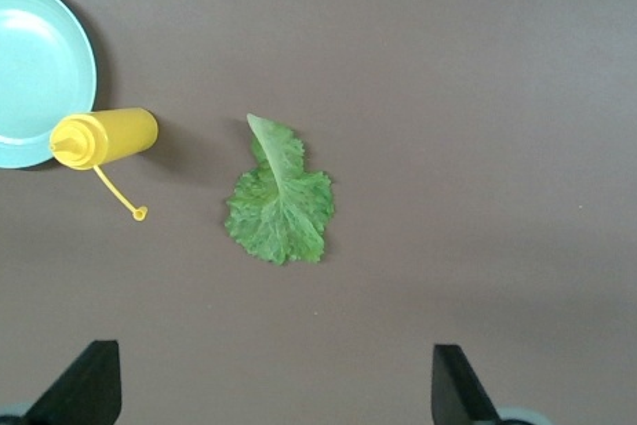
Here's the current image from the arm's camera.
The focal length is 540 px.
Input: If the hand keeps moving straight where it points, how far until the fingertips are level with the green lettuce leaf located at [280, 204]?
Output: approx. 40.3 cm
Input: distance from camera to the yellow squeeze bottle located at [90, 140]?
Output: approx. 43.3 cm
Input: From the wrist camera's point of view, how high or low is the yellow squeeze bottle located at [90, 140] relative to the gripper's aim?
Output: 4.6 cm up
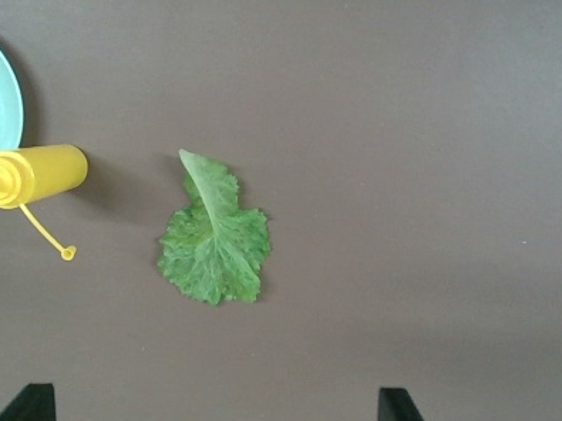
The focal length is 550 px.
Input: If the hand keeps moving straight where it points, how far until the fingertips are level with the yellow squeeze bottle located at [13, 179]?
Output: approx. 27.5 cm
Input: distance from camera to the green lettuce leaf located at [215, 241]?
Output: approx. 56.5 cm
Input: From the wrist camera's point of view, how high or low is the yellow squeeze bottle located at [13, 179] relative to the gripper's aim?
Output: 4.4 cm up
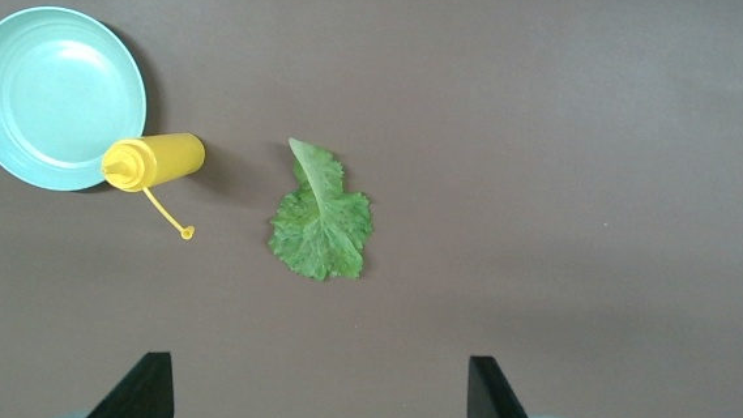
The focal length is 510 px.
Input: If the hand keeps moving straight where it points, how far until the fingertips are level with the green lettuce leaf located at [321, 224]?
Output: approx. 40.3 cm
Input: distance from camera to the yellow squeeze bottle located at [144, 162]?
Output: approx. 43.6 cm
Input: From the wrist camera's point of view, how high or low is the yellow squeeze bottle located at [144, 162] relative to the gripper's aim?
Output: 4.6 cm up
